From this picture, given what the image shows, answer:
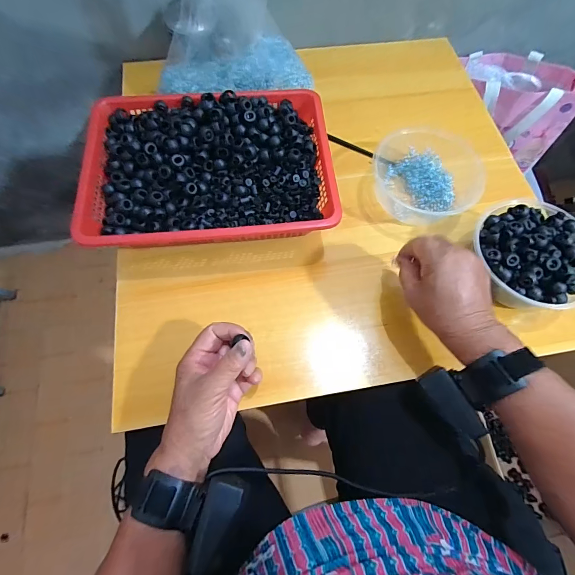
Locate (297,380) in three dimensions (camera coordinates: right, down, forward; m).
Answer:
(0.011, 0.108, 0.379)

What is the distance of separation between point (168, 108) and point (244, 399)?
15.49 inches

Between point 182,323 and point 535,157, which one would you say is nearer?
point 182,323

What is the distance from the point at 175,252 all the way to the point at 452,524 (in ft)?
1.384

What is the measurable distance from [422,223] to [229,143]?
0.276 m

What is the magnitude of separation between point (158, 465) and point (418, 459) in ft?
0.841

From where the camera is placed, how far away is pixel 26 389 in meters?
0.812

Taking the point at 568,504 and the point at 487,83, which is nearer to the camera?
the point at 568,504

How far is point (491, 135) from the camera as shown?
506 mm

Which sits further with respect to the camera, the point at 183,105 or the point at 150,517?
the point at 183,105

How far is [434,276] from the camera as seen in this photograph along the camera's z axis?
1.023ft

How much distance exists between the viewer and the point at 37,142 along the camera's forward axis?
2.223 ft

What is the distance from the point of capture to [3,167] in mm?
750

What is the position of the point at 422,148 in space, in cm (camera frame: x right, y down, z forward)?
(19.6, -20.2, 47.5)

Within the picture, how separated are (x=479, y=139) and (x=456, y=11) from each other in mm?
264

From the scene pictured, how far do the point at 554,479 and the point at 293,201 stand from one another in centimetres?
36.3

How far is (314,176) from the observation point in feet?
1.355

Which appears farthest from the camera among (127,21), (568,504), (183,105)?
(127,21)

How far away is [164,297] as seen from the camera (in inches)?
15.88

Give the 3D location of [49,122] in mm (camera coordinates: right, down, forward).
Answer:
(-477, -331, 657)

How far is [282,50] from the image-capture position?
485 mm

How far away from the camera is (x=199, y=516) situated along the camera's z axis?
0.894 ft

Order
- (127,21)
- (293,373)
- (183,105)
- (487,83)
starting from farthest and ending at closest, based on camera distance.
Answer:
(487,83), (127,21), (183,105), (293,373)
